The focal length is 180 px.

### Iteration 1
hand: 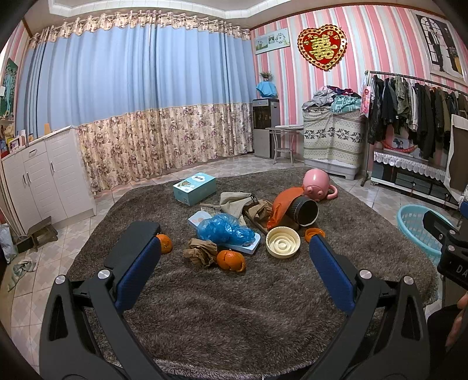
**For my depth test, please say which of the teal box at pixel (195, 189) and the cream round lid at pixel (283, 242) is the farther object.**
teal box


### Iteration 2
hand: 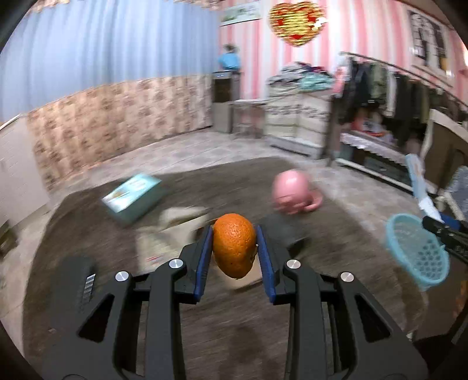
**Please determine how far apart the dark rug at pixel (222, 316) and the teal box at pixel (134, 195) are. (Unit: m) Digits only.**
0.275

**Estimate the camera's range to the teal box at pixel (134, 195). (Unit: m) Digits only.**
0.328

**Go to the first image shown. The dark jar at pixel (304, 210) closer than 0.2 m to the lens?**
No.

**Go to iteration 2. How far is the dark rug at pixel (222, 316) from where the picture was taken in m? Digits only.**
0.190

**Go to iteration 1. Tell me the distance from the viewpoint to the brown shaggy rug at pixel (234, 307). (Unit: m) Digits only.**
0.201

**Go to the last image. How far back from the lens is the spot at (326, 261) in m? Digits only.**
0.258

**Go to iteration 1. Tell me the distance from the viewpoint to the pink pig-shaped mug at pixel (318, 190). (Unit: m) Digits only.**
0.439

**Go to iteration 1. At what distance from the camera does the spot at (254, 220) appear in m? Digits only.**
0.386

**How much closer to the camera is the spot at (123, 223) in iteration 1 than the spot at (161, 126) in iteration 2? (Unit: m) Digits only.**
2.045

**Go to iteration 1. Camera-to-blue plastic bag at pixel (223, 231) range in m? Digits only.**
0.306

